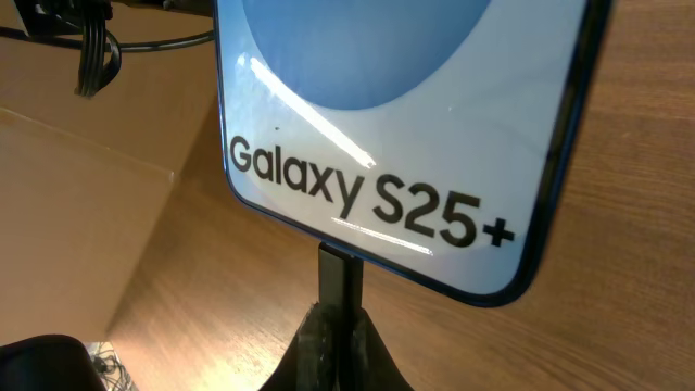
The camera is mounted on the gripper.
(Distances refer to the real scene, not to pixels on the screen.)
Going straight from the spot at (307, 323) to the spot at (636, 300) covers 35.5 cm.
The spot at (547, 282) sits 34.7 cm from the camera.
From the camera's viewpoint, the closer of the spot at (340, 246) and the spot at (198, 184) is the spot at (340, 246).
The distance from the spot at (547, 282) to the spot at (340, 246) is 34.4 cm.
